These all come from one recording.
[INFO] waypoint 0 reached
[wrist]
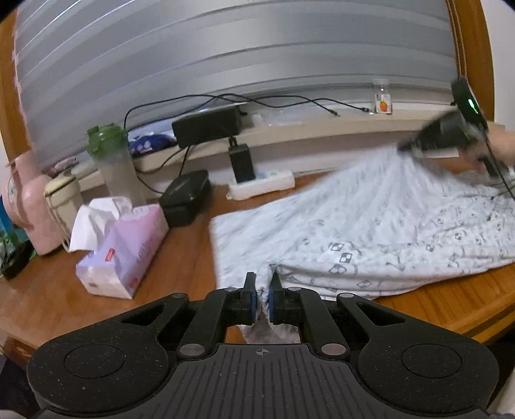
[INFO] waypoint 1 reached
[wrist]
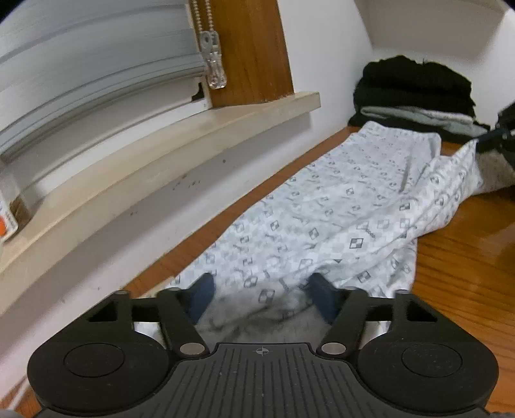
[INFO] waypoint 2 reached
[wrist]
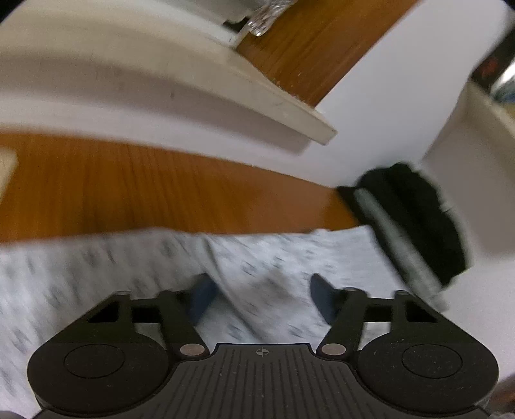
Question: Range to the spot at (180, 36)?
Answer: About 14.3 cm from the camera.

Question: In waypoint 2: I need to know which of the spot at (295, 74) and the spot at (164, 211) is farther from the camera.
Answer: I think the spot at (295, 74).

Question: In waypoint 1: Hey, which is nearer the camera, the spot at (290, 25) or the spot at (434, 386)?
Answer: The spot at (434, 386) is closer.

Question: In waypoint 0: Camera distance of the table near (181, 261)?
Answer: Estimated at 33.8 cm.

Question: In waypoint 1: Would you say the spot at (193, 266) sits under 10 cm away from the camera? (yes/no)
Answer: no

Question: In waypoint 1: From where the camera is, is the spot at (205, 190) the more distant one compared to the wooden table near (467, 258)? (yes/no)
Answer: yes

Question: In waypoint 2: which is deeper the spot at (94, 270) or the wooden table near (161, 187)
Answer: The wooden table near (161, 187) is further.

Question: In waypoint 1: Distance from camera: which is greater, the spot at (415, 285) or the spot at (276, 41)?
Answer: The spot at (276, 41) is deeper.

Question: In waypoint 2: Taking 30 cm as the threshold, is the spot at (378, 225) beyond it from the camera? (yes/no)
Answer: yes

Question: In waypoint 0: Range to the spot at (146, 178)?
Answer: Roughly 49.3 cm from the viewpoint.

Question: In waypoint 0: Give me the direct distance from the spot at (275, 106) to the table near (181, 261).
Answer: Roughly 39.6 cm in a straight line.

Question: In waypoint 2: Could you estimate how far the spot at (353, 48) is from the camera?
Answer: The depth is 20.1 cm.

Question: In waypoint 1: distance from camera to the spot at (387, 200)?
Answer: Maybe 24.7 cm.

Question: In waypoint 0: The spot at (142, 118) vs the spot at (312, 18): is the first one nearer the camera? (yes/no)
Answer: no

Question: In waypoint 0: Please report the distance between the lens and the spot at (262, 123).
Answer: Roughly 48.5 cm from the viewpoint.

